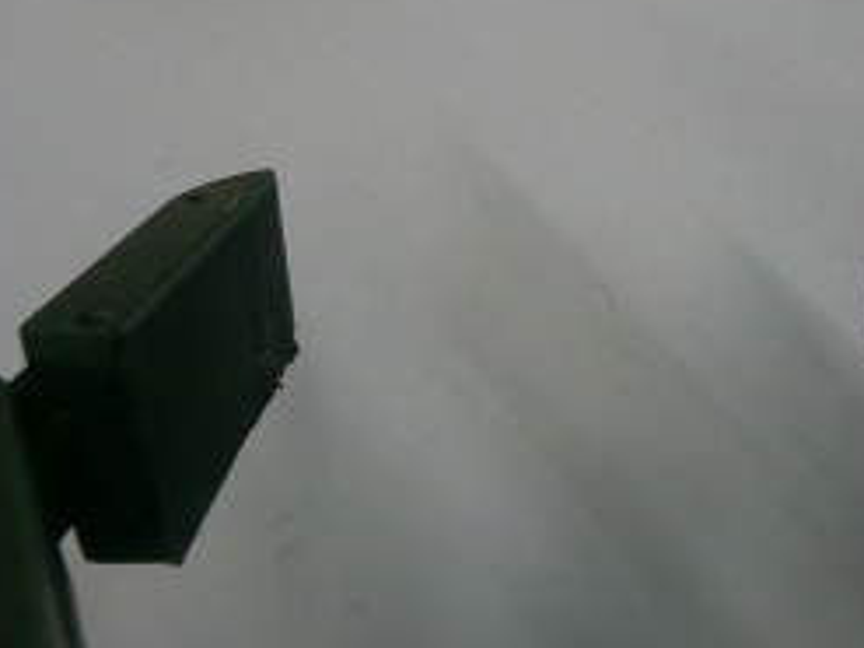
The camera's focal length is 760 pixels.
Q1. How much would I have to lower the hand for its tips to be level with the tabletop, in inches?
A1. 0.6 in.

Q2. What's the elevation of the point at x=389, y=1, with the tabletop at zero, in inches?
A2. 0.0 in.

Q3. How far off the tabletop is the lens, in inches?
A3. 4.8 in.

